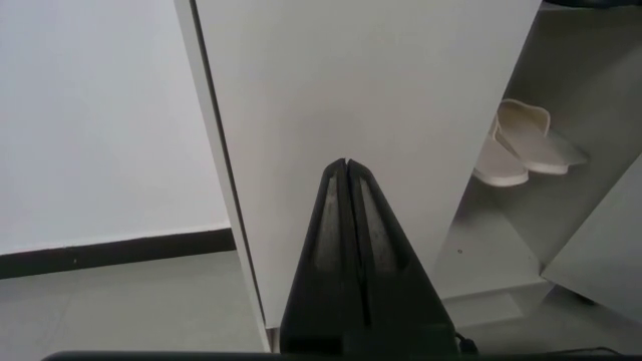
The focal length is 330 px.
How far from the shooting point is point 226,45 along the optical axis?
20.9 cm

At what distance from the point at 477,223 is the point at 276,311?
43.7 cm

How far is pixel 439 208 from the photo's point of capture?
1.190 ft

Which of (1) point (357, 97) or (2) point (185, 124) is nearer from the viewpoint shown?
(1) point (357, 97)

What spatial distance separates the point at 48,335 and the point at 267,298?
0.520 meters

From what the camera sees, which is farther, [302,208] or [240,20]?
[302,208]

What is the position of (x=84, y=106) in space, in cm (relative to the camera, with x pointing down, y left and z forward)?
(-12.1, 36.2, 50.1)

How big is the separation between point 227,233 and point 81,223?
0.280 m

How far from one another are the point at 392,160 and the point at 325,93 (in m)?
0.097

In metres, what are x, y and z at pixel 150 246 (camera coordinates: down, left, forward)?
(0.132, 0.363, 0.702)

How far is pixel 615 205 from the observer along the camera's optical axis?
41.9cm

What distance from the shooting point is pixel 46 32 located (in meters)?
0.434

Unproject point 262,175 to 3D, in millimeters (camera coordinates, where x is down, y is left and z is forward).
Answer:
(-8, 49, 283)

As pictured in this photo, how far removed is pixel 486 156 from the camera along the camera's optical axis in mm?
443

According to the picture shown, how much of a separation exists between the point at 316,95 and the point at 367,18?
63mm

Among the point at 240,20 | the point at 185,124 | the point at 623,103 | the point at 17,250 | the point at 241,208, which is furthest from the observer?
the point at 17,250

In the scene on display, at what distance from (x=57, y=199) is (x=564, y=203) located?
2.879 ft

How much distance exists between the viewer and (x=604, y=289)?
0.500 m

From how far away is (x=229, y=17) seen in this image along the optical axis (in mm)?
199

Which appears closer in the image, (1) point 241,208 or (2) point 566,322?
(1) point 241,208

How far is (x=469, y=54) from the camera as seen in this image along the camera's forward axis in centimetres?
24.7

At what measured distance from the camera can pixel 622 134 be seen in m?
0.416

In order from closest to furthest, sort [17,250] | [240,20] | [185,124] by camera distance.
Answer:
[240,20] < [185,124] < [17,250]
